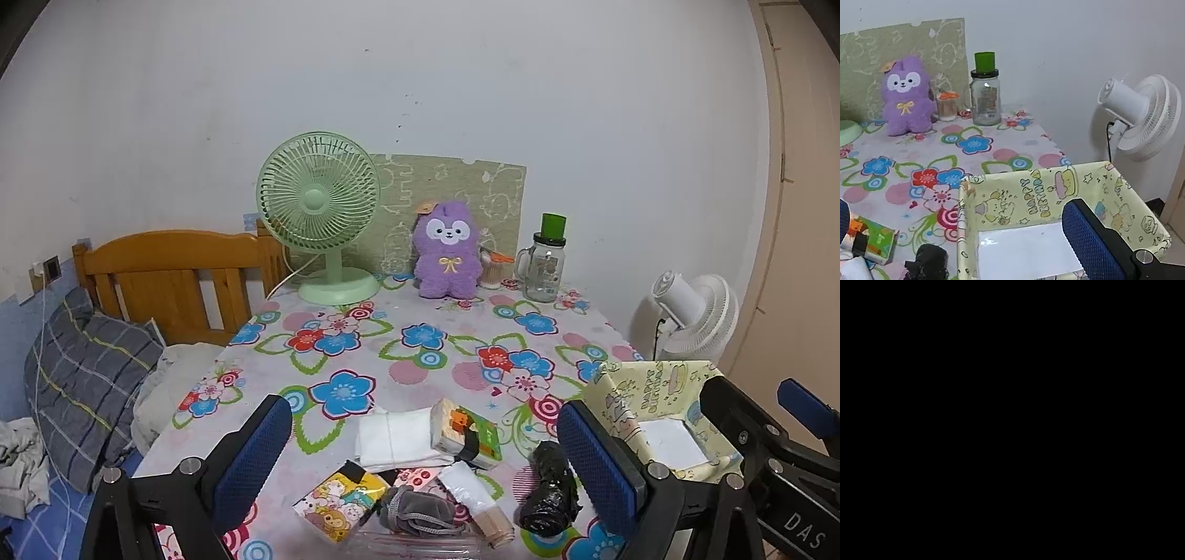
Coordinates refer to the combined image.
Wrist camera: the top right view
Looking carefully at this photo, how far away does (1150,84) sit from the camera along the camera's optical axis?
0.757m

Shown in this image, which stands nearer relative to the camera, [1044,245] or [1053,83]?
[1044,245]

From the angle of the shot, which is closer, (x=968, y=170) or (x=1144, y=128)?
(x=968, y=170)

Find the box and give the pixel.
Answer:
(1057,217)

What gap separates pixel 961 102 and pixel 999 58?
180 mm

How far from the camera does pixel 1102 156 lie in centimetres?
102.6

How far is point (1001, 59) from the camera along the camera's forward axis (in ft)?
2.489

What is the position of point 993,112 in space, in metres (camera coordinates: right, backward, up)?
(-0.049, -0.665, 0.072)

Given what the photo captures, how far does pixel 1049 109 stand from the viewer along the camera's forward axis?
870 millimetres

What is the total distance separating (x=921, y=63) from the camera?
67.4 cm

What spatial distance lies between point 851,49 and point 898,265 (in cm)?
63.5

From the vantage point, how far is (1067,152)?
38.06 inches

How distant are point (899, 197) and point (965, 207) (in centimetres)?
20.9

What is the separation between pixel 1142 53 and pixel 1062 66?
14.50 inches

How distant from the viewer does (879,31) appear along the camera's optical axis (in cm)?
62.2

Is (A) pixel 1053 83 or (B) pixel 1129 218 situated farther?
(A) pixel 1053 83

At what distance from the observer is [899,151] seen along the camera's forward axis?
0.548m

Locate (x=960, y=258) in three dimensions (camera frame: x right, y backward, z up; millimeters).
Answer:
(-38, -192, -97)
